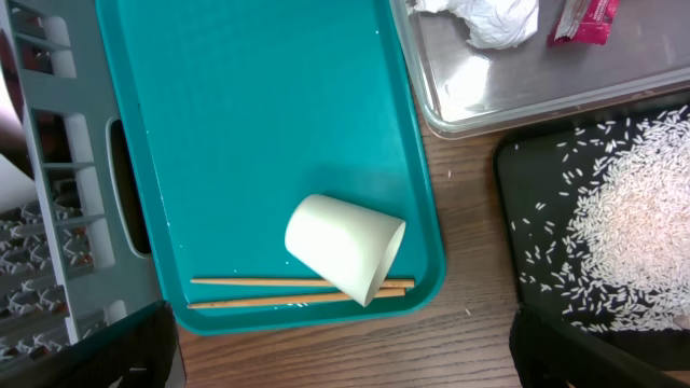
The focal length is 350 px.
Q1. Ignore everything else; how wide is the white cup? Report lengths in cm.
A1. Roughly 6.4 cm

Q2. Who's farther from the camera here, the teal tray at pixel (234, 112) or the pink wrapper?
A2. The teal tray

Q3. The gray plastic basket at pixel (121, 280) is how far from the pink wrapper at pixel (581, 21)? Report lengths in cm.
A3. Roughly 45.1 cm

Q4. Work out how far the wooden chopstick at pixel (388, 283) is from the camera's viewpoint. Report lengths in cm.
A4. Roughly 32.1 cm

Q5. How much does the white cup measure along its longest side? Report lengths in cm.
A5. Roughly 9.8 cm

